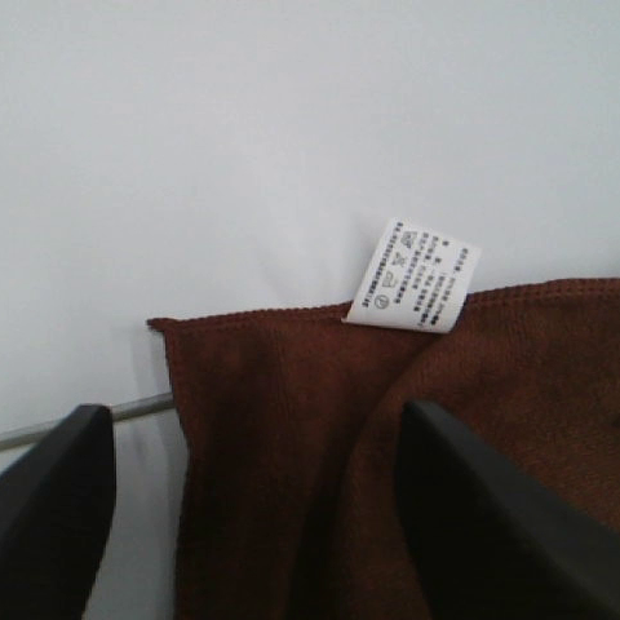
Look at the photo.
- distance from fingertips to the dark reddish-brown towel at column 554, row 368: 4.5 in.
